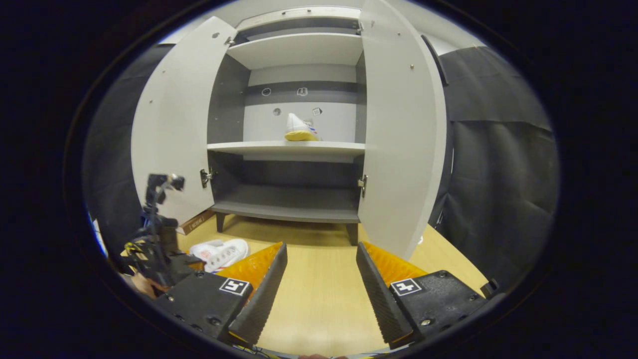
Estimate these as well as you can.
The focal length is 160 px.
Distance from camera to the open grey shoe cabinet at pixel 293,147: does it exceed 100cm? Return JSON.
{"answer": false}
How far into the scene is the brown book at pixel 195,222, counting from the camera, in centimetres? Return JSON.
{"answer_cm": 50.7}
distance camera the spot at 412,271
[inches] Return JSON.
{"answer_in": 3.2}
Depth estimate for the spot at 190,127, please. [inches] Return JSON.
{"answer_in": 12.4}
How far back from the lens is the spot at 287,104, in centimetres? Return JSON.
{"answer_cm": 59.5}
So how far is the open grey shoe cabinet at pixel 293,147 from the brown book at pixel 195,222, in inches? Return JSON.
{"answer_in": 21.5}
